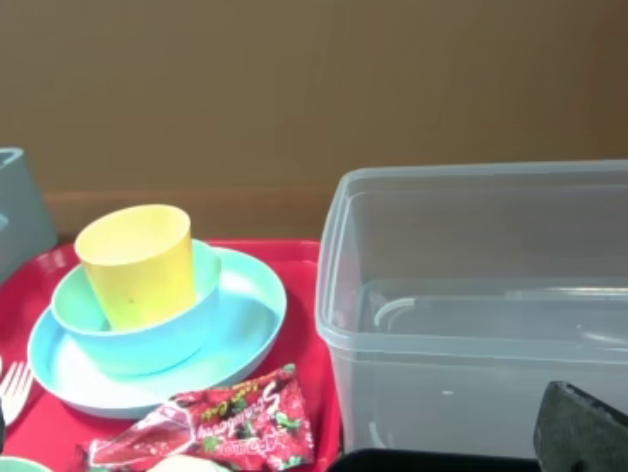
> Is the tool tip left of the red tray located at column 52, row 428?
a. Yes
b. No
b. No
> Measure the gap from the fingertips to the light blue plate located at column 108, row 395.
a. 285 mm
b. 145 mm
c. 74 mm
a. 285 mm
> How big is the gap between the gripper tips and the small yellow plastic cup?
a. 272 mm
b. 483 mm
a. 272 mm
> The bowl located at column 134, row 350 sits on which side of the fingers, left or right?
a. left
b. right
a. left
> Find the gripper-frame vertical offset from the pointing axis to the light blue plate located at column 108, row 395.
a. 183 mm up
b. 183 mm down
b. 183 mm down
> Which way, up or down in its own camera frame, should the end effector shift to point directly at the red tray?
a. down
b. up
a. down
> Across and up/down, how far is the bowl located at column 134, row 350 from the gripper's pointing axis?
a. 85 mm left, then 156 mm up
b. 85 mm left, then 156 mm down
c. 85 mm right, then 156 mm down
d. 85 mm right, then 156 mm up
b. 85 mm left, then 156 mm down
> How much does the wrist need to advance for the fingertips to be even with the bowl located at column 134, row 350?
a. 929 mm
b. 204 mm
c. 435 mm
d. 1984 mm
b. 204 mm
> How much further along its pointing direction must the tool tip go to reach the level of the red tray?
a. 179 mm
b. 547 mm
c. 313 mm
a. 179 mm
